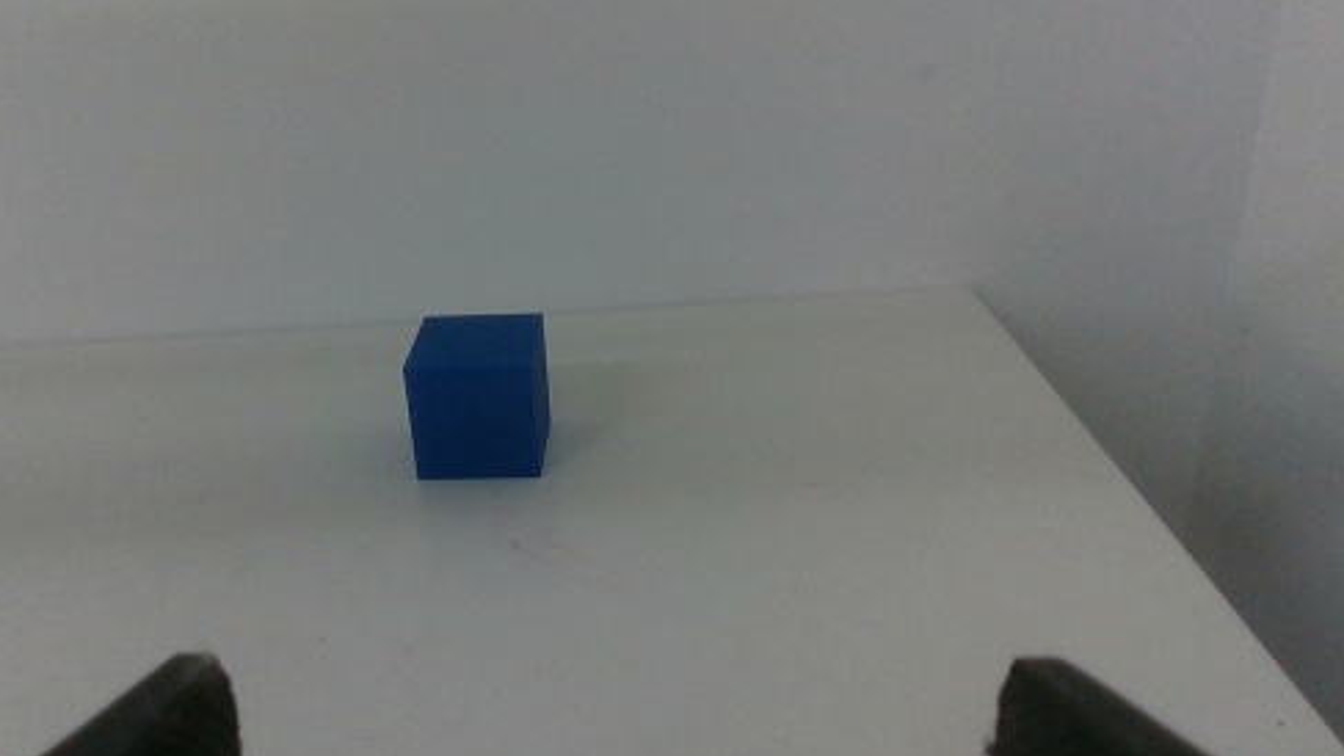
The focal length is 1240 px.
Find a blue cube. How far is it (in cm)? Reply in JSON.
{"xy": [476, 365], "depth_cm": 46.8}
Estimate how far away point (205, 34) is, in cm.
59.7
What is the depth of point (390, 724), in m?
0.366
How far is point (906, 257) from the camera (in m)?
0.647
